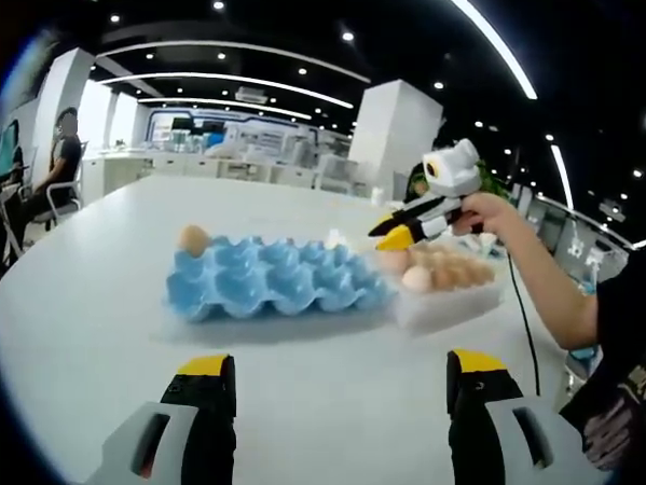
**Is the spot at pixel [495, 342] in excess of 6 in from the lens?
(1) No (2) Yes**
2

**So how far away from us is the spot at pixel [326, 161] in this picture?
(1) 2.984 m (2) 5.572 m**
1

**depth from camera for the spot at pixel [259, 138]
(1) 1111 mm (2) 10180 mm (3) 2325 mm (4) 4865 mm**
4

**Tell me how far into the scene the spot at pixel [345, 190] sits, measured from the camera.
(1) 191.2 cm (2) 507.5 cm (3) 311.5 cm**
3

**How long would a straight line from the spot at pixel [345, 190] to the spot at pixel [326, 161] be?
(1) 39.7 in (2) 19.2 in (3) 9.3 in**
2

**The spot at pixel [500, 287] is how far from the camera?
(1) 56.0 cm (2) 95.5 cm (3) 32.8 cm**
3

